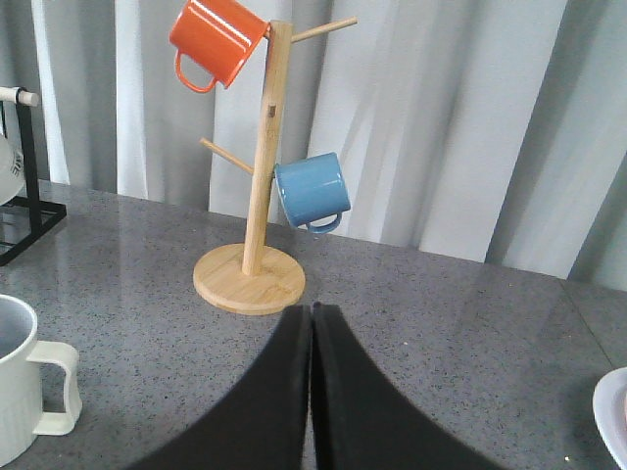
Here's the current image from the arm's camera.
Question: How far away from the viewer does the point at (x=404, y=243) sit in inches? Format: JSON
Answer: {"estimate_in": 28.3}

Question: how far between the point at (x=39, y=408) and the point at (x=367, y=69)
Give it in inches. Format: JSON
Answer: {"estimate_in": 18.7}

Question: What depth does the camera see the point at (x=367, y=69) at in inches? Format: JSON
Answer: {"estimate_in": 22.9}

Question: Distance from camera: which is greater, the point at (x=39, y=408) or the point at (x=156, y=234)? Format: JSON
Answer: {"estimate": "point at (x=156, y=234)"}

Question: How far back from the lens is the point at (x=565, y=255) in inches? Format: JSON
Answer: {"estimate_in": 27.0}

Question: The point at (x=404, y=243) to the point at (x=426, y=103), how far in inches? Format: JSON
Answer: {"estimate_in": 8.3}

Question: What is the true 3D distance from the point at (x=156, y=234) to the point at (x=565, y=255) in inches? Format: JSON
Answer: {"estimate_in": 22.2}

